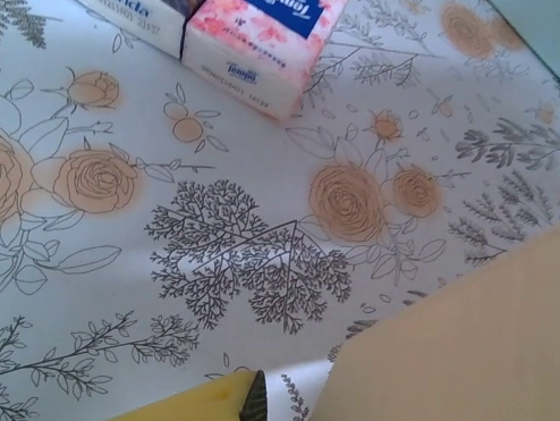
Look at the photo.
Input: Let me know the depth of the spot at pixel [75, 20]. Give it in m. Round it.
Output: 0.19
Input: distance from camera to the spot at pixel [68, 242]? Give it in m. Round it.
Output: 0.16
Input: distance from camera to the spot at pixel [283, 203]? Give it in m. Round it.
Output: 0.19
